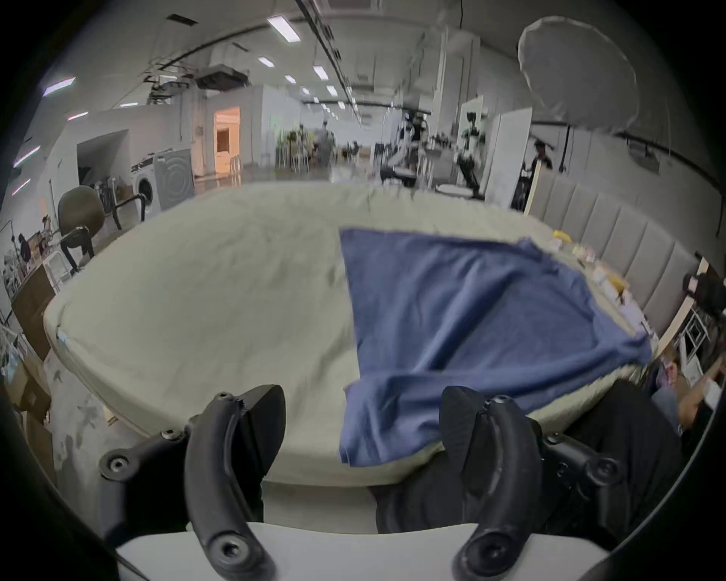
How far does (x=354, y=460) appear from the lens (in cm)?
12.3

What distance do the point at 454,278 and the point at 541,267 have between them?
1.027 feet

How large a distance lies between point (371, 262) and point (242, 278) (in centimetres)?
20.2

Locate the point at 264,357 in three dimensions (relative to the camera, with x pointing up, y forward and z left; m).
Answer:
(-0.065, 0.191, 0.097)

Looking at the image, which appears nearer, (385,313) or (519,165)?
(385,313)

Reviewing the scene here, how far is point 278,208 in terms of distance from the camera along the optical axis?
0.557m

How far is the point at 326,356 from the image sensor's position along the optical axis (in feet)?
0.653

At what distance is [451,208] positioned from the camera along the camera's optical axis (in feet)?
2.457

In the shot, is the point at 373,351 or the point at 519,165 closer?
the point at 373,351

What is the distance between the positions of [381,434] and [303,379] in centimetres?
8.3

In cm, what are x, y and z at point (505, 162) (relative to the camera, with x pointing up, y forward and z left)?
(189.1, 234.1, -209.1)

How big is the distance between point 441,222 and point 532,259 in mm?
272

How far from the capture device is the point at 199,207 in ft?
2.001

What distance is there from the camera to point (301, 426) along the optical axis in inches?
5.62

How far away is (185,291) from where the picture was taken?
25.3 centimetres

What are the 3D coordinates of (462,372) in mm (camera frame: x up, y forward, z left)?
(-79, 187, -97)

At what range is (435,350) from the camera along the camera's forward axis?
0.208 meters

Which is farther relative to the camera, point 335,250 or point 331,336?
point 335,250

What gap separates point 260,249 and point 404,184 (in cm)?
392.3

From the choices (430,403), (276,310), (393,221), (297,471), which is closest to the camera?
(297,471)

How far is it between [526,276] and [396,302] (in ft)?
1.056

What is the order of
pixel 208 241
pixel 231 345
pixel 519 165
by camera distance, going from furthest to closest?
pixel 519 165
pixel 208 241
pixel 231 345

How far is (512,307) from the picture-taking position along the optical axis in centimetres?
28.3
